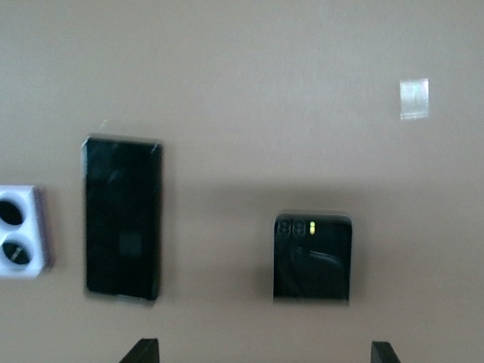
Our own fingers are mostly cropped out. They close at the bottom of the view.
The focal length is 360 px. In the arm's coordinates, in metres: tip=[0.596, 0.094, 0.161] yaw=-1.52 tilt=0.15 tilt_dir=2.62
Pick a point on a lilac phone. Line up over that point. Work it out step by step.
Lilac phone: pixel (18, 244)
Spot straight below the gripper: (291, 245)
Error right in the image ≈ -0.264 m
Error up in the image ≈ -0.001 m
Image right, in the arm's axes = (cos(yaw), sin(yaw)) = (cos(-1.52), sin(-1.52)) = (0.051, -0.999)
Image up, in the arm's axes = (-sin(yaw), cos(yaw)) = (0.999, 0.051)
Move = error right × image right + error up × image up = -0.264 × (0.051, -0.999) + (-0.001) × (0.999, 0.051) = (-0.014, 0.264) m
New position = tip + move = (0.596, 0.094) + (-0.014, 0.264) = (0.582, 0.358) m
Length of the move = √((-0.014)² + 0.264²) = 0.264 m
Lined up already (within 0.02 m)? 0.264 ≥ 0.02, so no
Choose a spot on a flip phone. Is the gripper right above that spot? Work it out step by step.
Flip phone: pixel (312, 257)
Spot straight below the gripper: (291, 245)
Error right in the image ≈ 0.017 m
Error up in the image ≈ -0.011 m
Image right, in the arm's axes = (cos(yaw), sin(yaw)) = (cos(-1.52), sin(-1.52)) = (0.051, -0.999)
Image up, in the arm's axes = (-sin(yaw), cos(yaw)) = (0.999, 0.051)
Move = error right × image right + error up × image up = 0.017 × (0.051, -0.999) + (-0.011) × (0.999, 0.051) = (-0.010, -0.018) m
New position = tip + move = (0.596, 0.094) + (-0.010, -0.018) = (0.586, 0.076) m
Length of the move = √((-0.010)² + (-0.018)²) = 0.021 m
Lined up (within 0.02 m)? 0.021 ≥ 0.02, so no
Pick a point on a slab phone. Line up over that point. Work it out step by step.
Slab phone: pixel (122, 219)
Spot straight below the gripper: (291, 245)
Error right in the image ≈ -0.158 m
Error up in the image ≈ 0.023 m
Image right, in the arm's axes = (cos(yaw), sin(yaw)) = (cos(-1.52), sin(-1.52)) = (0.051, -0.999)
Image up, in the arm's axes = (-sin(yaw), cos(yaw)) = (0.999, 0.051)
Move = error right × image right + error up × image up = -0.158 × (0.051, -0.999) + 0.023 × (0.999, 0.051) = (0.015, 0.159) m
New position = tip + move = (0.596, 0.094) + (0.015, 0.159) = (0.611, 0.253) m
Length of the move = √(0.015² + 0.159²) = 0.160 m
Lined up already (within 0.02 m)? 0.160 ≥ 0.02, so no
